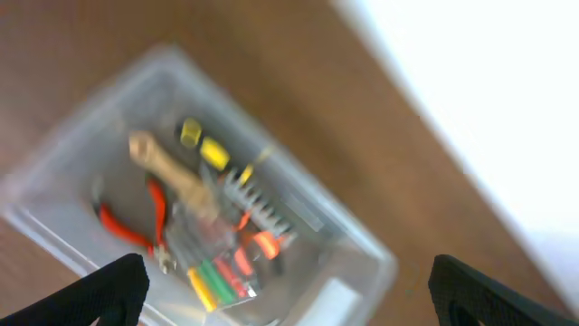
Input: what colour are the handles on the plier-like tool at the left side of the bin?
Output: red-orange
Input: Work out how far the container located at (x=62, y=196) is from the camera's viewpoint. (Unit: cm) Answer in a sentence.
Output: The distance from the camera to the container located at (x=62, y=196) is 31.3 cm.
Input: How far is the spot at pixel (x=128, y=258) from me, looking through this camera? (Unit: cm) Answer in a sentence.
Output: Along the camera's viewing axis, the spot at pixel (x=128, y=258) is 8.7 cm out.
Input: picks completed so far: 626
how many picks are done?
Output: 626 picks are done so far.
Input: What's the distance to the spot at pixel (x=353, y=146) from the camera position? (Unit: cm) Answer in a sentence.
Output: In camera coordinates, the spot at pixel (x=353, y=146) has a depth of 41.4 cm.
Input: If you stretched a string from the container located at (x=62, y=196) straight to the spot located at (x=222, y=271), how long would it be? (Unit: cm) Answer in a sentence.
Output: The distance separating the container located at (x=62, y=196) and the spot located at (x=222, y=271) is roughly 19.2 cm.
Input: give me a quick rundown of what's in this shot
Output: A blurry view of a clear plastic bin holding assorted hand tools on a brown surface, with dark gripper fingers at the bottom edge.
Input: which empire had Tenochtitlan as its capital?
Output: the Aztec Empire
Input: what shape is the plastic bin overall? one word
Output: Rectangular
